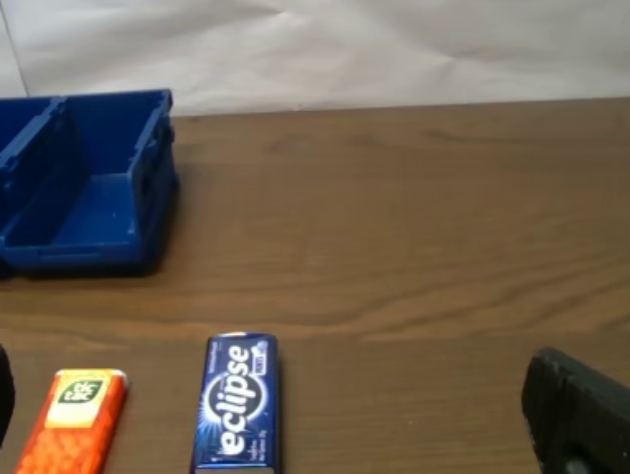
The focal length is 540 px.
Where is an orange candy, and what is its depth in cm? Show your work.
Location: (68, 443)
Edges: (41, 412), (111, 436)
Apparent size = √((111 - 41)² + (436 - 412)²) = 74 px
Actual size ≈ 3.8 cm
Distance = focal length · actual size / apparent size = 540 · 3.8 / 74 = 27.7 cm
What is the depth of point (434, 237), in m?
0.404
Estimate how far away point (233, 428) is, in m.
0.245
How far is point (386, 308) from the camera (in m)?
0.342
